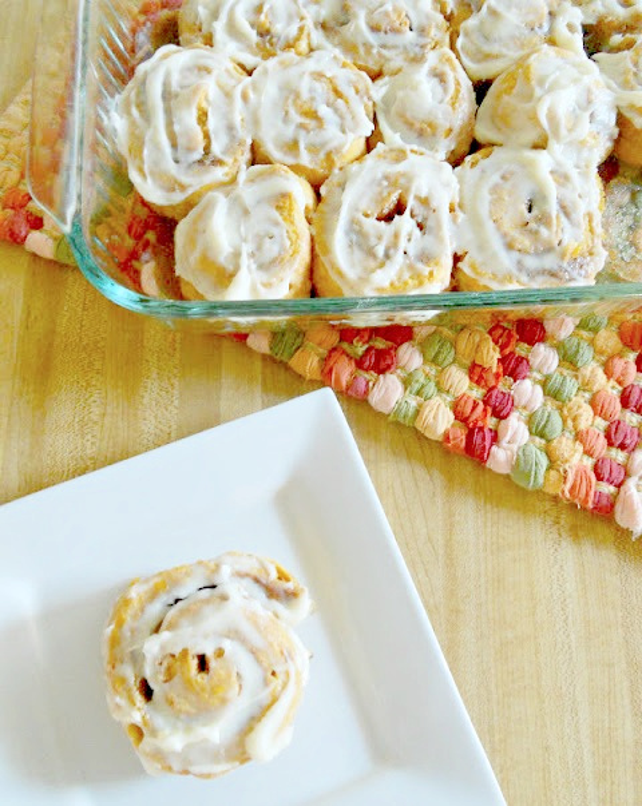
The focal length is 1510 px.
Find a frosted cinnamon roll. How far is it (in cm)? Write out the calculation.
Pixel: (207, 664)
Edges: (159, 771), (253, 555)
Apparent size = sqrt((253 - 159)^2 + (771 - 555)^2) = 236 px
Real size ≈ 8.2 cm
Depth = focal length * real size / apparent size = 1510 * 8.2 / 236 = 52.5 cm
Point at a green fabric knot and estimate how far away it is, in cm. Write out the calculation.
Pixel: (530, 467)
Edges: (528, 488), (531, 443)
Apparent size = sqrt((531 - 528)^2 + (488 - 443)^2) = 45 px
Real size ≈ 1.7 cm
Depth = focal length * real size / apparent size = 1510 * 1.7 / 45 = 57.0 cm
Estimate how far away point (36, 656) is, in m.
0.55
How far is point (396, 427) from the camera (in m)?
0.59
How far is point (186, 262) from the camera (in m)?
0.55
